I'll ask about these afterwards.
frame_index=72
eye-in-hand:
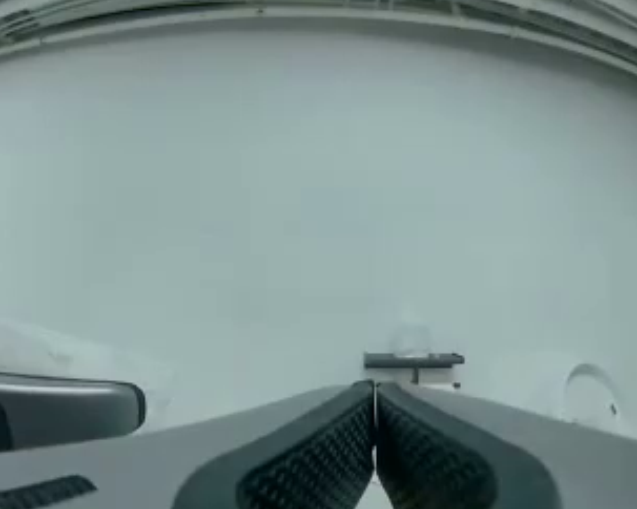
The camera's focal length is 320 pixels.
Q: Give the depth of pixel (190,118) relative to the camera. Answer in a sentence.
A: That's 122.6 cm.
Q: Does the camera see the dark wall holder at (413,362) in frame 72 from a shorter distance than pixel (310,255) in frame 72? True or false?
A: true
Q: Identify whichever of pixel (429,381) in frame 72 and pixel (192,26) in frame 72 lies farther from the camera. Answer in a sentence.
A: Pixel (192,26) in frame 72 is further away.
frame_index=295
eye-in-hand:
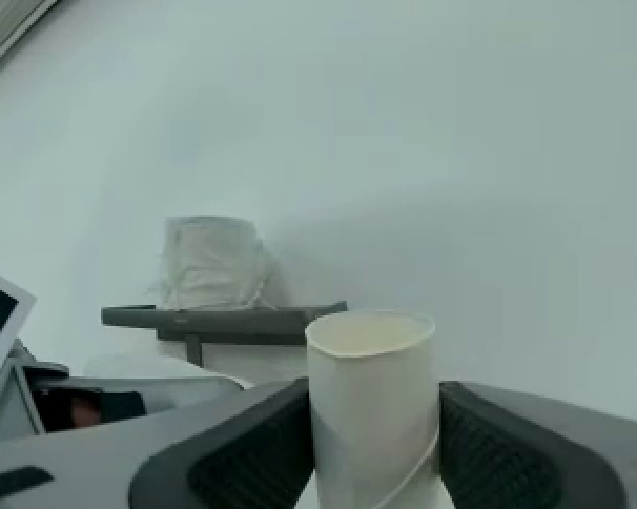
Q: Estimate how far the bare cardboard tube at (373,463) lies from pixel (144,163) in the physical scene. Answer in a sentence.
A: I'd say 60.8 cm.
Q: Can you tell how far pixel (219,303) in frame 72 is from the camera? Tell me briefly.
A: 103.3 cm from the camera.
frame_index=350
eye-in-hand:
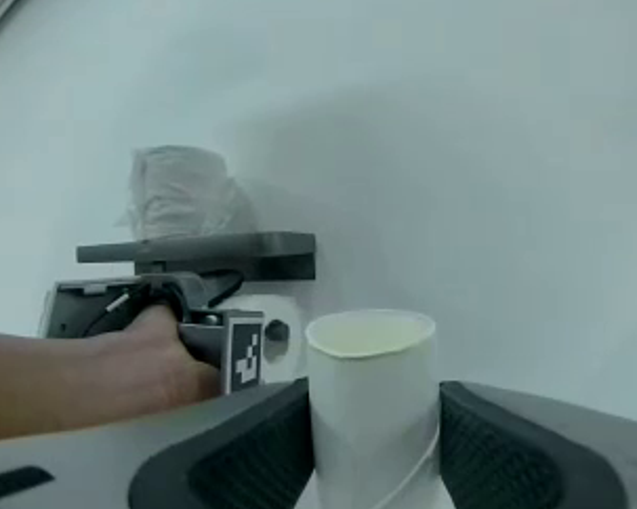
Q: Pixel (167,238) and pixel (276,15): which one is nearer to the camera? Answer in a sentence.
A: Pretty sure it's pixel (167,238).
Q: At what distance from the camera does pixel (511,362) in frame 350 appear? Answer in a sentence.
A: It's about 26.7 cm away.
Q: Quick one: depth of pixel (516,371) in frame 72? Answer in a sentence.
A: I'd estimate 92.9 cm.
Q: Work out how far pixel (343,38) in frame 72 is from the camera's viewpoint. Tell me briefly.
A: Somewhere near 133.0 cm.
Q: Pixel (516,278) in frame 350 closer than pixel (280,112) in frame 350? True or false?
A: true
